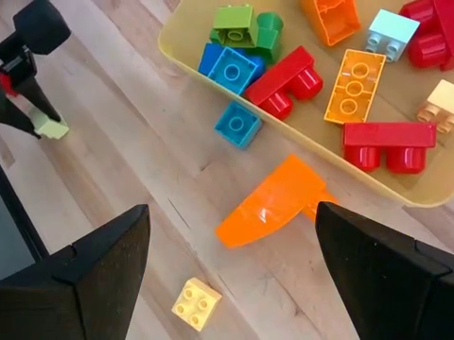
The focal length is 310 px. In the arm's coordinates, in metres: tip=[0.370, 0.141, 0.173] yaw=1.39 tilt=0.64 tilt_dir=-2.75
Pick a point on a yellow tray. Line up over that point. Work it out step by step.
Yellow tray: pixel (426, 189)
Spot straight below the gripper: (299, 221)
Error right in the image ~ 0.098 m
Error up in the image ~ 0.024 m
Image right, in the arm's axes = (cos(yaw), sin(yaw)) = (cos(1.39), sin(1.39)) = (0.180, 0.984)
Image up, in the arm's axes = (-sin(yaw), cos(yaw)) = (-0.984, 0.180)
Move = error right * image right + error up * image up = 0.098 * (0.180, 0.984) + 0.024 * (-0.984, 0.180) = (-0.006, 0.101) m
Goal = tip + move = (0.370, 0.141) + (-0.006, 0.101) = (0.364, 0.242) m
Distance to move = sqrt((-0.006)**2 + 0.101**2) = 0.101 m
Lined up already (within 0.02 m)? 0.101 >= 0.02, so no
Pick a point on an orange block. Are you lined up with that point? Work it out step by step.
Orange block: pixel (291, 192)
Spot straight below the gripper: (299, 221)
Error right in the image ~ -0.002 m
Error up in the image ~ 0.023 m
Image right, in the arm's axes = (cos(yaw), sin(yaw)) = (cos(1.39), sin(1.39)) = (0.180, 0.984)
Image up, in the arm's axes = (-sin(yaw), cos(yaw)) = (-0.984, 0.180)
Move = error right * image right + error up * image up = -0.002 * (0.180, 0.984) + 0.023 * (-0.984, 0.180) = (-0.023, 0.002) m
Goal = tip + move = (0.370, 0.141) + (-0.023, 0.002) = (0.347, 0.143) m
Distance to move = sqrt((-0.023)**2 + 0.002**2) = 0.023 m
Lined up (within 0.02 m)? 0.023 >= 0.02, so no
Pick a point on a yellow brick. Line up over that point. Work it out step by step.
Yellow brick: pixel (195, 306)
Spot straight below the gripper: (299, 221)
Error right in the image ~ -0.090 m
Error up in the image ~ -0.074 m
Image right, in the arm's axes = (cos(yaw), sin(yaw)) = (cos(1.39), sin(1.39)) = (0.180, 0.984)
Image up, in the arm's axes = (-sin(yaw), cos(yaw)) = (-0.984, 0.180)
Move = error right * image right + error up * image up = -0.090 * (0.180, 0.984) + (-0.074) * (-0.984, 0.180) = (0.057, -0.102) m
Goal = tip + move = (0.370, 0.141) + (0.057, -0.102) = (0.427, 0.039) m
Distance to move = sqrt(0.057**2 + (-0.102)**2) = 0.117 m
Lined up already (within 0.02 m)? 0.117 >= 0.02, so no
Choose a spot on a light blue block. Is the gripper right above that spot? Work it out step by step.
Light blue block: pixel (392, 29)
Spot straight below the gripper: (299, 221)
Error right in the image ~ 0.082 m
Error up in the image ~ 0.148 m
Image right, in the arm's axes = (cos(yaw), sin(yaw)) = (cos(1.39), sin(1.39)) = (0.180, 0.984)
Image up, in the arm's axes = (-sin(yaw), cos(yaw)) = (-0.984, 0.180)
Move = error right * image right + error up * image up = 0.082 * (0.180, 0.984) + 0.148 * (-0.984, 0.180) = (-0.131, 0.107) m
Goal = tip + move = (0.370, 0.141) + (-0.131, 0.107) = (0.239, 0.248) m
Distance to move = sqrt((-0.131)**2 + 0.107**2) = 0.169 m
Lined up (within 0.02 m)? 0.169 >= 0.02, so no
